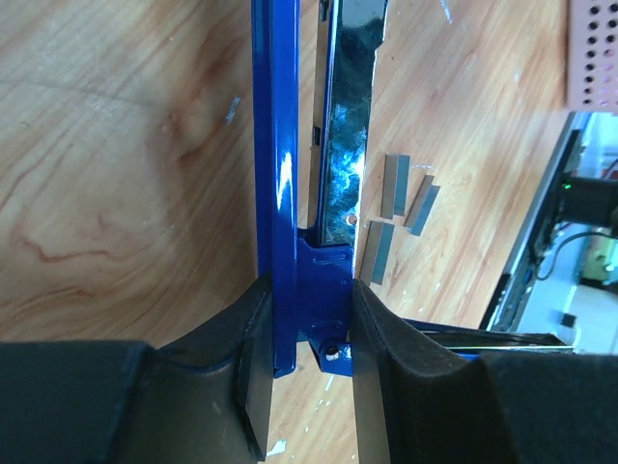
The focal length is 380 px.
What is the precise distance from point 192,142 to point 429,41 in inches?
6.12

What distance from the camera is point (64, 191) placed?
0.317 feet

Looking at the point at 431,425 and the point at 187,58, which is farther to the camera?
the point at 187,58

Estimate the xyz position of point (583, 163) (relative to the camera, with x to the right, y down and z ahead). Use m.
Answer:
(0.464, -0.123, 0.643)

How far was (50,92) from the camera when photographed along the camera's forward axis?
0.295ft

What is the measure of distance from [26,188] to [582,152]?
677mm

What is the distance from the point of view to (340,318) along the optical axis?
13.4 centimetres

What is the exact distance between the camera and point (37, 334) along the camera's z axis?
9.9 cm

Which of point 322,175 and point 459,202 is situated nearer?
point 322,175

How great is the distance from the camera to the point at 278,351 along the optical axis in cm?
13.0

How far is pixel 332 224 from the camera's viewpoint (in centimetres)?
12.3

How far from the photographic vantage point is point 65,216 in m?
0.098

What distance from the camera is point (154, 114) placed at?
0.358ft

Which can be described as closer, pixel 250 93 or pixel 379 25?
pixel 379 25

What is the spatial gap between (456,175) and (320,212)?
18.3 centimetres

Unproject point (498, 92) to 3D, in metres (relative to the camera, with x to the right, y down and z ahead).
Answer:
(0.146, -0.114, 0.297)

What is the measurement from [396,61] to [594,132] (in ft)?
2.111

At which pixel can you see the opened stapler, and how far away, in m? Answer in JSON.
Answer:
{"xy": [276, 173], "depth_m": 0.107}
